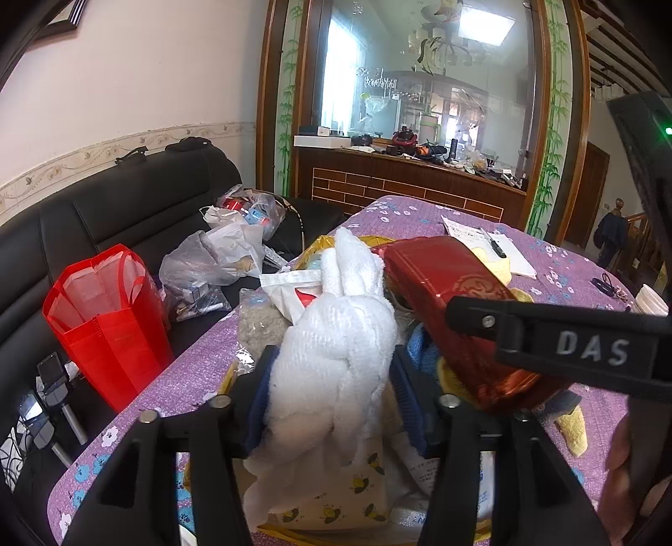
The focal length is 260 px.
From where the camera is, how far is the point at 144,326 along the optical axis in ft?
1.050

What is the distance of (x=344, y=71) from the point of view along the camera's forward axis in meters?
1.116

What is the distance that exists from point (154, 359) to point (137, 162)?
35.47 inches

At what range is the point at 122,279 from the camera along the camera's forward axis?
0.383m

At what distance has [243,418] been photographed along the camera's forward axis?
0.069 metres

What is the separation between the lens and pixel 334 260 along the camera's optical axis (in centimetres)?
14.0

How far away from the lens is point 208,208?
37.85 inches

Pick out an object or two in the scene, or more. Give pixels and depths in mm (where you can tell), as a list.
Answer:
- black sofa (126, 219): 693 mm
- white towel (336, 336): 94 mm
- red bag (109, 319)

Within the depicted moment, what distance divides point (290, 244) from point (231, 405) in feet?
3.393

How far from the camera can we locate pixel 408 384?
8.6 centimetres

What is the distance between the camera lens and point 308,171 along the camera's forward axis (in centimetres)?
130.0

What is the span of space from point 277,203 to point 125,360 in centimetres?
92.2

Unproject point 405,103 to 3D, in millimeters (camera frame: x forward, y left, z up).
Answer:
(1080, -373, 939)

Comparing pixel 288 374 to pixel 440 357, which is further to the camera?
pixel 440 357

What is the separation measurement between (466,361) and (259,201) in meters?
1.008

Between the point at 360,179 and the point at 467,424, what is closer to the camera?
the point at 467,424

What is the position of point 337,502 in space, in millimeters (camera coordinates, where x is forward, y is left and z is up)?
(90, -1, -105)

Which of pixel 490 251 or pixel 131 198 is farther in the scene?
pixel 131 198
